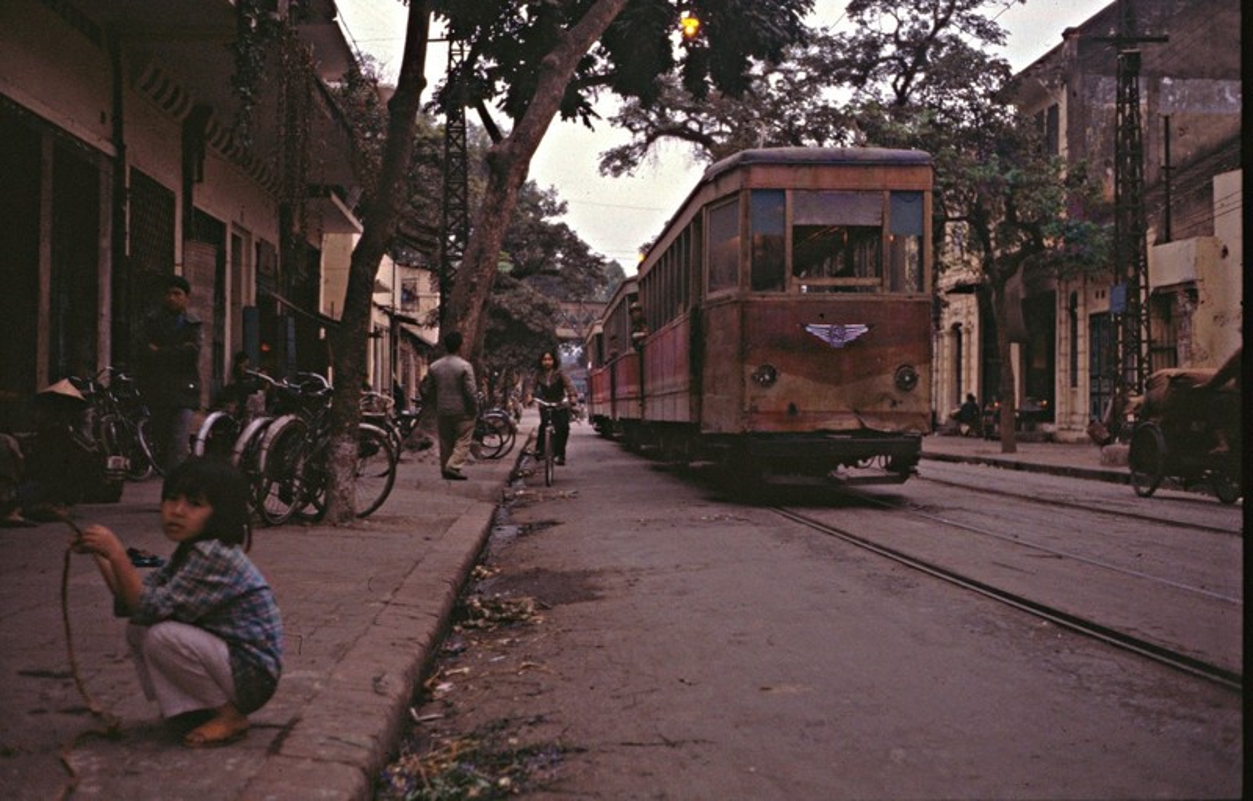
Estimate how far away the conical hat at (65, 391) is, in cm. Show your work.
Edges: (38, 392), (86, 400)
Real size ≈ 33.7 cm
Size in pixels = √((86 − 38)² + (400 − 392)²) = 49 px
Focal length ≈ 1170 px
Distance = focal length × real size / size in pixels = 1170 × 33.7 / 49 = 804.7 cm
